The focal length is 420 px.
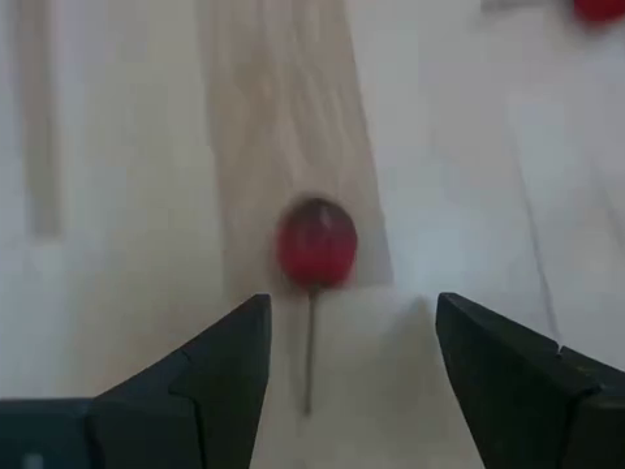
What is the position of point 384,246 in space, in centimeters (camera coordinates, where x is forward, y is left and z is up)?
(11.8, -2.0, -0.3)

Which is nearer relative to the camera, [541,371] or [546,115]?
[541,371]

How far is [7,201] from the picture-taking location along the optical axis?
0.380 feet

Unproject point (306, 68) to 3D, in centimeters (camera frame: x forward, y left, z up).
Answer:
(12.6, 0.2, 5.0)

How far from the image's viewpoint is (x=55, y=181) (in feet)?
0.385

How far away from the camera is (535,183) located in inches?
4.84

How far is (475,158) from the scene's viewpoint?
0.405 feet

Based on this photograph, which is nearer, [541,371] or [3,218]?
[541,371]

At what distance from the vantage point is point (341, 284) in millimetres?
114

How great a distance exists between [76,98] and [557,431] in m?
0.139

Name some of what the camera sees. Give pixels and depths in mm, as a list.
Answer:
- dark red cherry (317,244): 108 mm

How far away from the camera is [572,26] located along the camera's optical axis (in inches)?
5.20

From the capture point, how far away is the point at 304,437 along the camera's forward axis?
0.357 feet

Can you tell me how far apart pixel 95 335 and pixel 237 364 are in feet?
0.189

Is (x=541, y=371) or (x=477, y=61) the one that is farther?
(x=477, y=61)

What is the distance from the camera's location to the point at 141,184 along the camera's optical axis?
11.8cm

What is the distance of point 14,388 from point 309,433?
0.252 ft

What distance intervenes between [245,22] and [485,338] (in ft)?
0.362
